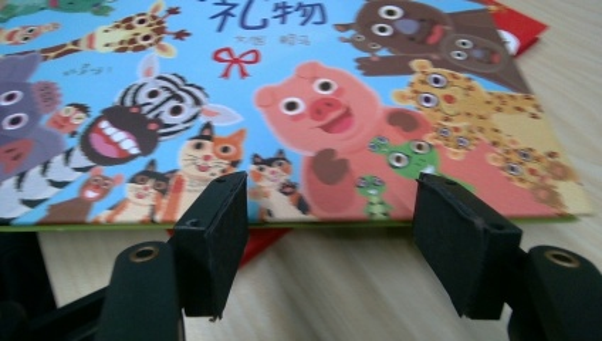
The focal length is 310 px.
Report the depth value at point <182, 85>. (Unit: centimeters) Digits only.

13.6

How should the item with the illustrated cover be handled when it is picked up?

It should be gripped gently but securely by its edge so that the cover is not bent or scratched.

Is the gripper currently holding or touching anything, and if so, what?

The gripper does not appear to be holding anything, as its fingers are apart with nothing clasped between them.

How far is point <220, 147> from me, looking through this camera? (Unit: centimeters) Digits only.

11.3

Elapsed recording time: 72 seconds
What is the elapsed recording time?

The elapsed recording time is 72 seconds.

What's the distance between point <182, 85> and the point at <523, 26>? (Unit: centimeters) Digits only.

20.6

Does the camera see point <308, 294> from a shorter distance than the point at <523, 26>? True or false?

True.

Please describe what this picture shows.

A colourful illustrated item covered with cartoon animals lies on a light wood-grain surface, with something red partly visible beneath it and two black gripper fingers in the foreground.

